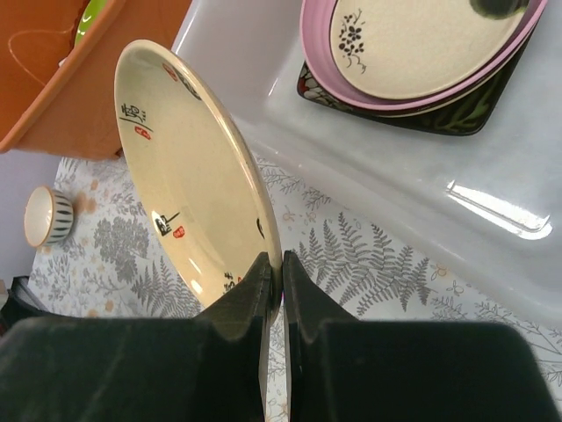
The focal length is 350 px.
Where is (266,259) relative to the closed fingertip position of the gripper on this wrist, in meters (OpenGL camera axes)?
(-0.004, 0.002, 0.019)

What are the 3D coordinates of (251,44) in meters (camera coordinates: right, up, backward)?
(-0.032, 0.185, -0.374)

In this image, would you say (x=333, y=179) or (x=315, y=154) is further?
(x=315, y=154)

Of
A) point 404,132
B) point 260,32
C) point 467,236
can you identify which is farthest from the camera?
point 260,32

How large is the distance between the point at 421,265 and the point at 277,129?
0.225 meters

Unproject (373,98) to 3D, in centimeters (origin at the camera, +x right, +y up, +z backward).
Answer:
(7.9, 9.9, -29.3)

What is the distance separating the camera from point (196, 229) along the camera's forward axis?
226 mm

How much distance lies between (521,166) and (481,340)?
1.012 feet

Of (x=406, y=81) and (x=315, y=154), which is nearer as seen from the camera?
(x=406, y=81)

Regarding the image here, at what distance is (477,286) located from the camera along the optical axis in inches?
7.51

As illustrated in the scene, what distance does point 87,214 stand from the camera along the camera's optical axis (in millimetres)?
629

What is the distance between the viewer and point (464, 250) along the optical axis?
195 mm

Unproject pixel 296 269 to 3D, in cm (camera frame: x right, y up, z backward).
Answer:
(0.5, -1.9, -11.9)

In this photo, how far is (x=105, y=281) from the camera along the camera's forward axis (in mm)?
579

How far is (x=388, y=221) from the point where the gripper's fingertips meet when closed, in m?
0.097

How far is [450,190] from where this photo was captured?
0.307 metres

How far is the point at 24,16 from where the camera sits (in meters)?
0.554

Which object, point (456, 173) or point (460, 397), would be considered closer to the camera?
point (460, 397)

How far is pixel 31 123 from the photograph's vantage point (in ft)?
1.392

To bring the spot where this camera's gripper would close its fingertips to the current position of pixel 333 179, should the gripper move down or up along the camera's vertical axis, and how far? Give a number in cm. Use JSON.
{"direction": "up", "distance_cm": 4.3}

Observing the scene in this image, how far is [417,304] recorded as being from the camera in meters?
0.316

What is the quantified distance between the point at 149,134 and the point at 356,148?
218 mm

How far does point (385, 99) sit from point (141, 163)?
19.8 cm

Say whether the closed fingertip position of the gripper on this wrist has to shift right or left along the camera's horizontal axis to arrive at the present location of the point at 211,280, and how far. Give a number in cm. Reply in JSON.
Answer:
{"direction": "left", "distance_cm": 4.3}

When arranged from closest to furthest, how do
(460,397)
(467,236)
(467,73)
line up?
(460,397) < (467,73) < (467,236)

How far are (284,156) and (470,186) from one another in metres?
0.168

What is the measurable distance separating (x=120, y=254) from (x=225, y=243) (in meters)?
0.429
